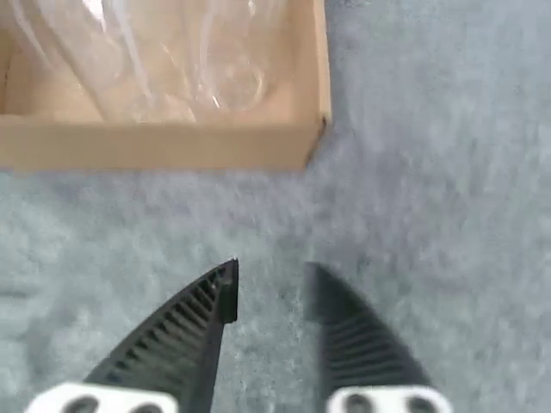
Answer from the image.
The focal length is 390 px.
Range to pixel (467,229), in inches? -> It's about 7.9 in away.
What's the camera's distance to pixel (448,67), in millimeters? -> Pixel (448,67) sits about 233 mm away.
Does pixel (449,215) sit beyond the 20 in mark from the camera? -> No
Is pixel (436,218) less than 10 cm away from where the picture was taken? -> No
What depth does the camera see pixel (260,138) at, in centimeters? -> About 16.8 cm from the camera.
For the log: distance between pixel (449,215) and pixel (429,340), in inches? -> I'd say 2.5 in.
